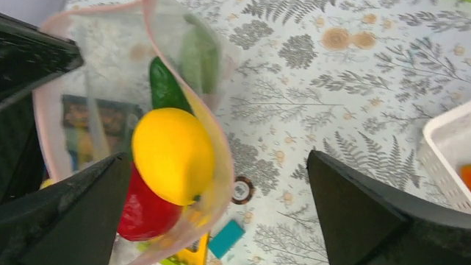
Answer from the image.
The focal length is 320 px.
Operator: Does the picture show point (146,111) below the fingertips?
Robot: no
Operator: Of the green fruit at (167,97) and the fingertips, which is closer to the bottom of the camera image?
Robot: the fingertips
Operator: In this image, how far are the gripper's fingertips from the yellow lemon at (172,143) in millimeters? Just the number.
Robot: 89
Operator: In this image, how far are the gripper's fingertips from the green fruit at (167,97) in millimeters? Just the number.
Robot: 120
